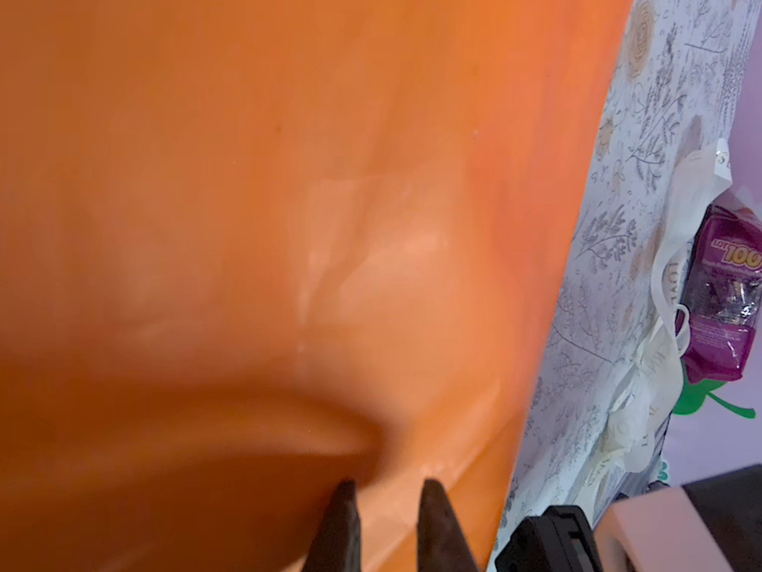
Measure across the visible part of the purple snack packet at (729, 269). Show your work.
Actual span: about 17.3 cm
Edges: (703, 378), (744, 207)
Span in the image = sqrt((744 - 703)^2 + (378 - 207)^2) = 176 px
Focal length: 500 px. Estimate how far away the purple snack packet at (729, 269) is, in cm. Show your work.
Distance = focal length * actual span / span in the image = 500 * 17.3 / 176 = 49.1 cm
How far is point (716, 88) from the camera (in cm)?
43.6
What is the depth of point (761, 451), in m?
0.60
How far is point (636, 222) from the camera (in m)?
0.33
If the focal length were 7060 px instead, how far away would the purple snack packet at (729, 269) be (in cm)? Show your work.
Distance = focal length * actual span / span in the image = 7060 * 17.3 / 176 = 694.0 cm
